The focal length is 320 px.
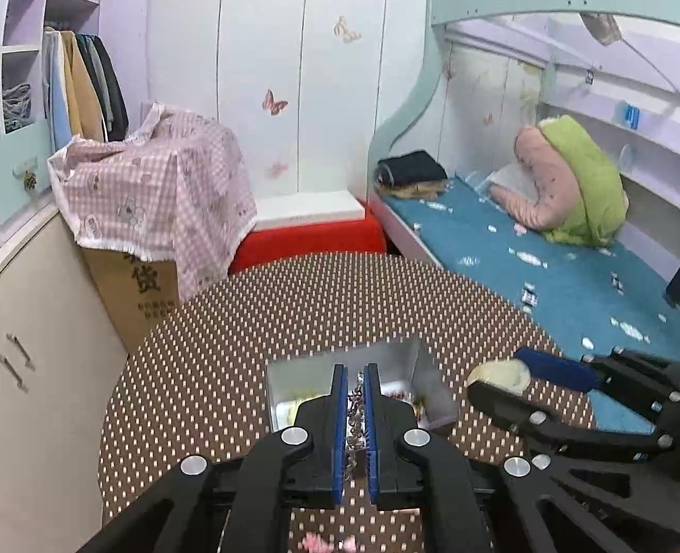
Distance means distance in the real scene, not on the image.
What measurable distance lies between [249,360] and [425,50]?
1.73 meters

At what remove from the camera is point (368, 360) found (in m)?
0.30

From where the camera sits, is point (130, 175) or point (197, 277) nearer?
point (130, 175)

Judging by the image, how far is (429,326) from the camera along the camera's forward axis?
0.41 meters

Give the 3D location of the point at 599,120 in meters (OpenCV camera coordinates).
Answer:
(1.391, -0.883, 1.196)

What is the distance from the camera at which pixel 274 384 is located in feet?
0.93

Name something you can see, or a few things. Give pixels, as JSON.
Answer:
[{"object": "thin silver chain", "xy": [355, 416]}]

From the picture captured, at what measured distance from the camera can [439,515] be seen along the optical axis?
0.05 m

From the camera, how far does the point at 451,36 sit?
1314 millimetres

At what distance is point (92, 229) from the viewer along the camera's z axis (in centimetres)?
79.8

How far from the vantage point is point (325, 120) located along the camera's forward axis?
5.031ft

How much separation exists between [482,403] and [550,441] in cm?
5.4

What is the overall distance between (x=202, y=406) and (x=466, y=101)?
6.319 feet

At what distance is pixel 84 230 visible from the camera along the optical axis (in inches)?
30.73

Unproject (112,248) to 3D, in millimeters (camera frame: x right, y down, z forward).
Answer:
(-716, -95, 837)

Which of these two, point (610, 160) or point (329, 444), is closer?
point (329, 444)

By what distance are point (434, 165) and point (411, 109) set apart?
1.149 ft

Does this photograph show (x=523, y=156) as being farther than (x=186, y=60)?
Yes
